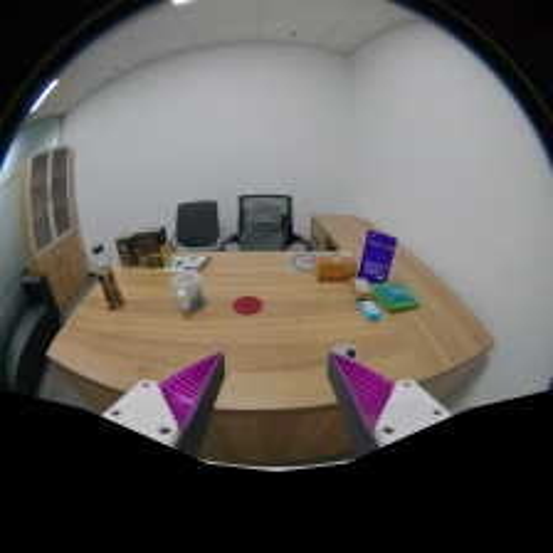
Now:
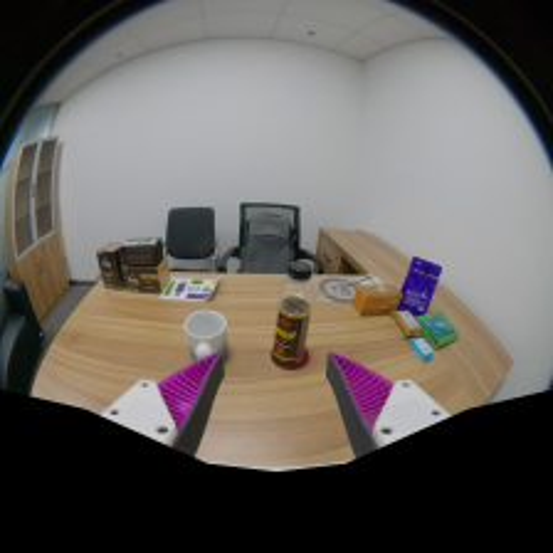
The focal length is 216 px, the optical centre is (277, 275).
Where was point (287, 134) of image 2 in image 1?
[280, 130]
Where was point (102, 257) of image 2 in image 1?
[119, 243]
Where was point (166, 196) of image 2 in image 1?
[175, 192]
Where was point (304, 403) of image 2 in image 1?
[247, 336]
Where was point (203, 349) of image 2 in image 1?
[182, 294]
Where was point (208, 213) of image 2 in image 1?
[211, 206]
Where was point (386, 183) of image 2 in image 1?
[373, 170]
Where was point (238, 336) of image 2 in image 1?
[213, 293]
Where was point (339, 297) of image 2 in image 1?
[304, 267]
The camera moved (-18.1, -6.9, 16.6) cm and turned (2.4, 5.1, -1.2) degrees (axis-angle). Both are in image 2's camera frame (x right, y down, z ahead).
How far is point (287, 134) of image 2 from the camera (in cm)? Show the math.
In image 1: (280, 130)
Lens distortion: too large to triangulate
Depth: about 151.0 cm
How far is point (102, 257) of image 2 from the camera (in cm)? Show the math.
In image 1: (119, 243)
Lens distortion: too large to triangulate
Depth: about 54.5 cm
